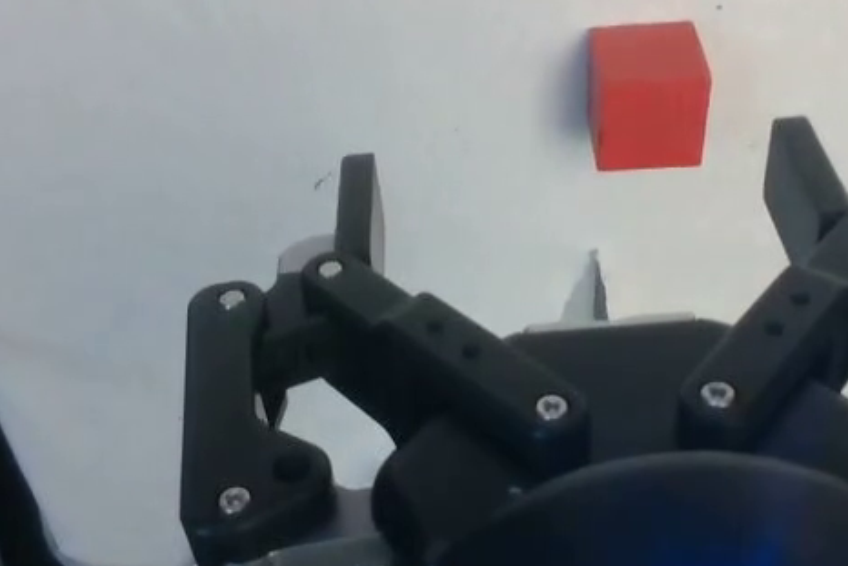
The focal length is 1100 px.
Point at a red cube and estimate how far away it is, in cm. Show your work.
Pixel: (648, 66)
Edges: (650, 24), (650, 166)
Apparent size = 166 - 24 = 142 px
True size: about 6.7 cm
Distance from the camera = focal length * true size / apparent size = 1100 * 6.7 / 142 = 51.9 cm
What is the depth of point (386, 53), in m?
0.53
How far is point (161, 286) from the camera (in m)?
0.64
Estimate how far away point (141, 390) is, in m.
0.69
